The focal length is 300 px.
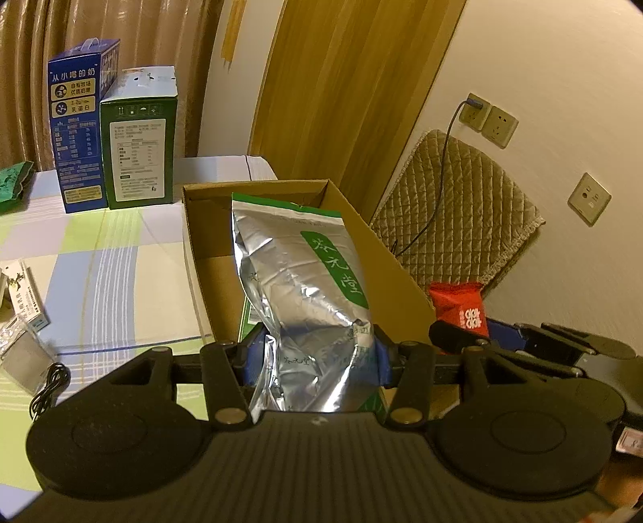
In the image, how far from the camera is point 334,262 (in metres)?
0.146

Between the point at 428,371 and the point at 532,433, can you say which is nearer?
the point at 532,433

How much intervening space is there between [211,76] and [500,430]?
1332mm

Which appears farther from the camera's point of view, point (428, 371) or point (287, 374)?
point (287, 374)

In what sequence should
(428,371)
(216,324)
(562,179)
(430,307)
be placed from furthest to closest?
(562,179)
(216,324)
(430,307)
(428,371)

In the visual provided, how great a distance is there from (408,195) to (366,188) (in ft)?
0.564

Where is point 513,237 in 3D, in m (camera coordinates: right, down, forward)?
(0.420, -0.042, 0.552)

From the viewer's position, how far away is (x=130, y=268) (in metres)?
0.361

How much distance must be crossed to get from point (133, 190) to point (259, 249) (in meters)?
0.411

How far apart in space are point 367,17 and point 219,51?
0.653m

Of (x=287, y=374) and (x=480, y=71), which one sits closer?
(x=287, y=374)

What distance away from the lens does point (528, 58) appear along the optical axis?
462mm

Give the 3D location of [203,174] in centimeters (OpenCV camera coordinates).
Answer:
(-23.7, -17.0, 56.9)

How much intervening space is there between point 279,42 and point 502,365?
2.129 feet

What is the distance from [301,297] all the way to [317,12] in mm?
629

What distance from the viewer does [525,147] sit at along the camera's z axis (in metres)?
0.545

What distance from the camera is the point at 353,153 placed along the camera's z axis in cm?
80.6

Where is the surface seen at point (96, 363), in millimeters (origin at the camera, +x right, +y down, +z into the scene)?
(-254, 120, 257)

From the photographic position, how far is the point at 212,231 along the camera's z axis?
15.18 inches

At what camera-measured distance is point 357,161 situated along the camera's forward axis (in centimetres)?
83.7

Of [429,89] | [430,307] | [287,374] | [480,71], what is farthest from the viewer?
[429,89]

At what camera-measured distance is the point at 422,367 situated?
0.272 ft

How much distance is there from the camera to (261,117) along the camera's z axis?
612mm
